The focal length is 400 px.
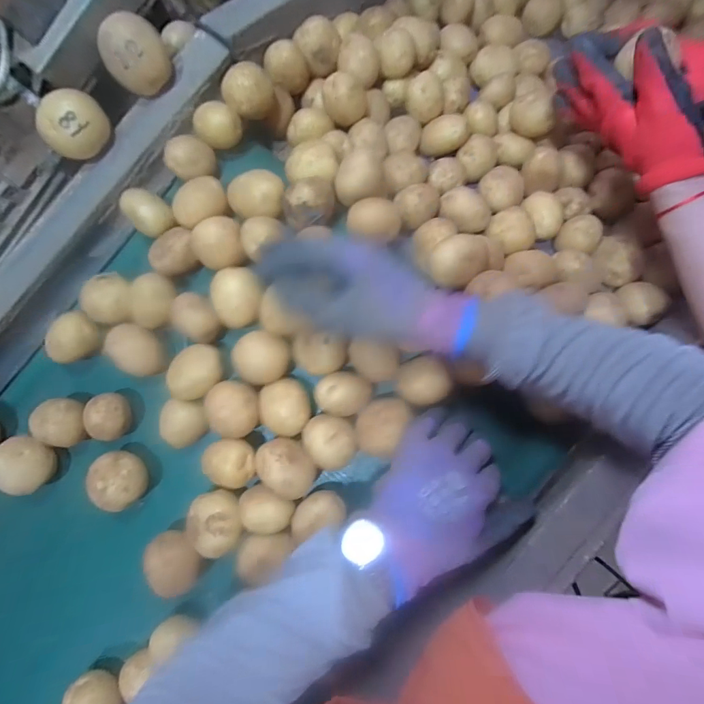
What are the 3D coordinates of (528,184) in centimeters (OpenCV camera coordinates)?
(21.0, -20.0, 47.2)

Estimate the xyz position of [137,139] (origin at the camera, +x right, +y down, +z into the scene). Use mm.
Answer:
(-219, -217, 403)

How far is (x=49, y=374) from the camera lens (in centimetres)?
43.7

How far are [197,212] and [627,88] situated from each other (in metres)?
0.397

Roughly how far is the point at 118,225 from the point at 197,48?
0.647 ft

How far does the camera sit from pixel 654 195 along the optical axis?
13.30 inches

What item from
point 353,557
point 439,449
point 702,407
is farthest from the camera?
point 439,449

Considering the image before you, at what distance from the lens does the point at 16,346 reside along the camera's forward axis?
430mm

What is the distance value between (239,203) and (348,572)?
340mm

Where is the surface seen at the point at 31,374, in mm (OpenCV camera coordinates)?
(-363, 26, 451)

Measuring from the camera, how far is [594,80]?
0.338 meters

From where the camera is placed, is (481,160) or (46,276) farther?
(481,160)

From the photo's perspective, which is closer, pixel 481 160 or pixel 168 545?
pixel 168 545

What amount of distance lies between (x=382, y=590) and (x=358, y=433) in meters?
0.123

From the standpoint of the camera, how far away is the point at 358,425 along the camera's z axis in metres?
0.366

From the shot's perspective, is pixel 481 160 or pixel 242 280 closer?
pixel 242 280

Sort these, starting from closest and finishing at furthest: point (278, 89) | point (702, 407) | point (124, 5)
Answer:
1. point (702, 407)
2. point (124, 5)
3. point (278, 89)

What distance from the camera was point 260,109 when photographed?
16.31 inches

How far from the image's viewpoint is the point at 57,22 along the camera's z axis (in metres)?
0.345

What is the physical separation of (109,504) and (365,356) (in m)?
0.285

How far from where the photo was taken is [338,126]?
1.479 feet

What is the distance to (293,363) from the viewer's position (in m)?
0.390

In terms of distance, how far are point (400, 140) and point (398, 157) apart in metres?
0.039
